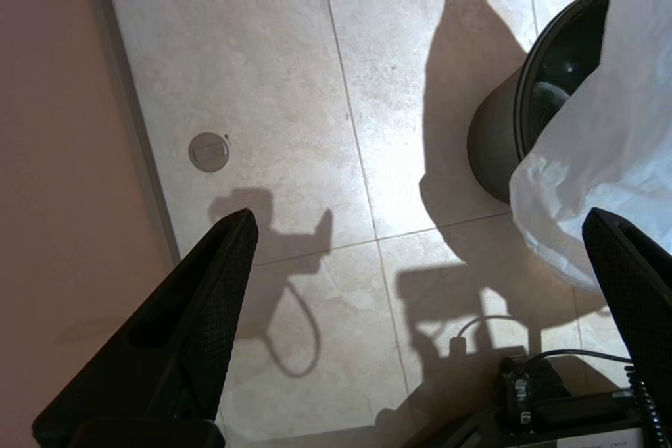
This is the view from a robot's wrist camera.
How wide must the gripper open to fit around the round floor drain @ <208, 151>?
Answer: roughly 6.1 cm
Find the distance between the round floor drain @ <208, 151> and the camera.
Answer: roughly 64.6 cm
